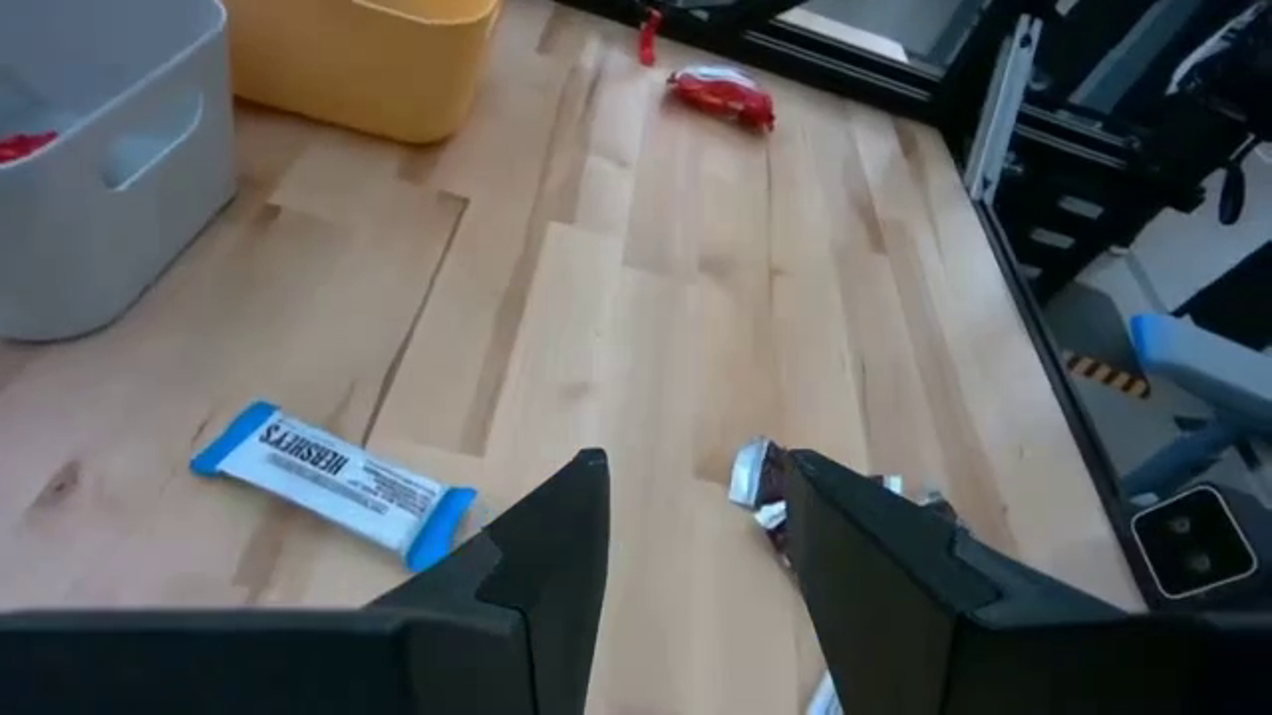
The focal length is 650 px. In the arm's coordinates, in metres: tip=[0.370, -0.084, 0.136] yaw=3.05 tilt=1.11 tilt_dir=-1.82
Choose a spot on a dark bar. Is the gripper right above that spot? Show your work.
Dark bar: at (756, 477)
Going straight down, the gripper lands at: (544, 699)
Gap right in the image ≈ 0.080 m
Gap up in the image ≈ 0.092 m
Image right, in the arm's axes = (cos(yaw), sin(yaw)) = (cos(3.05), sin(3.05)) = (-0.996, 0.091)
Image up, in the arm's axes = (-sin(yaw), cos(yaw)) = (-0.091, -0.996)
Move = gap right × image right + gap up × image up = 0.080 × (-0.996, 0.091) + 0.092 × (-0.091, -0.996) = (-0.088, -0.084) m
New position = tip + move = (0.370, -0.084) + (-0.088, -0.084) = (0.282, -0.168) m
Length of the move = √((-0.088)² + (-0.084)²) = 0.122 m
Lined up (within 0.02 m)? 0.122 ≥ 0.02, so no
